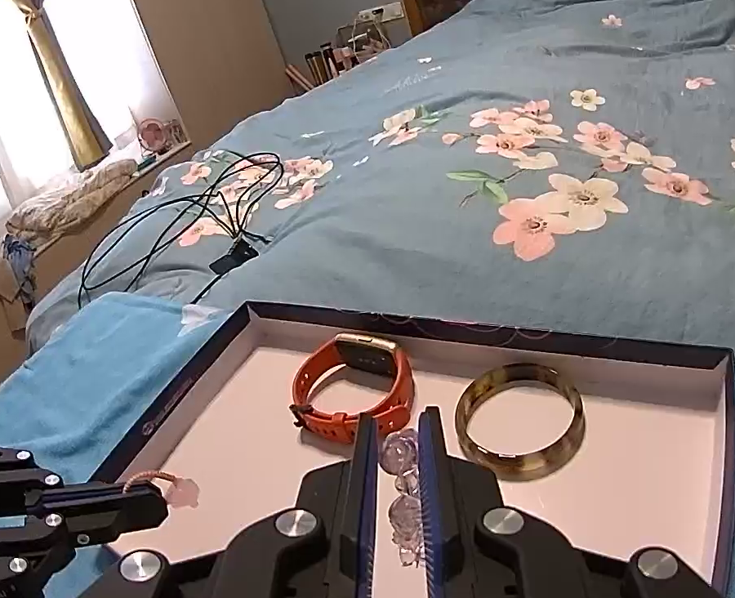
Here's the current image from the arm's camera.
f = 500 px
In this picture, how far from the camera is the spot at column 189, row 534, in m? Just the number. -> 0.232
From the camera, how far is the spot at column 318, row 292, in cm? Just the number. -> 50.7
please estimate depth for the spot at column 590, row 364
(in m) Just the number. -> 0.224
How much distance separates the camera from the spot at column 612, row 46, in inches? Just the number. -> 39.7
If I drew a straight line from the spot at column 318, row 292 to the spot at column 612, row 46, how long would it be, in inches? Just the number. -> 40.2
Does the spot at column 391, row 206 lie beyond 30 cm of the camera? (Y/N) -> Y
